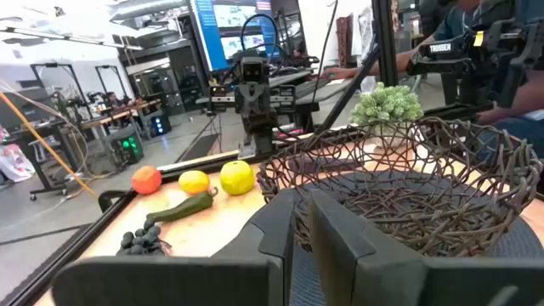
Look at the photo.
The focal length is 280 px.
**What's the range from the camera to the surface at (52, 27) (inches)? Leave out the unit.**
177.8

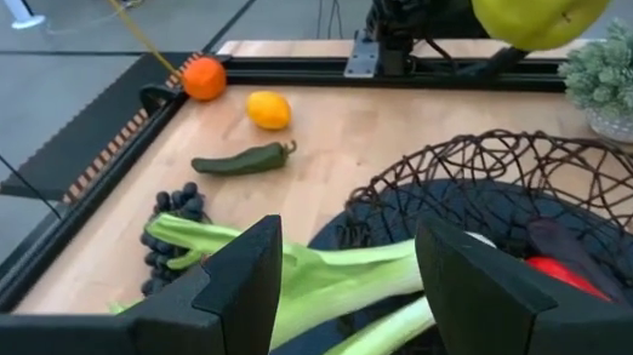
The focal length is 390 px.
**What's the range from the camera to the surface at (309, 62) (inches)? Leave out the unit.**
28.0

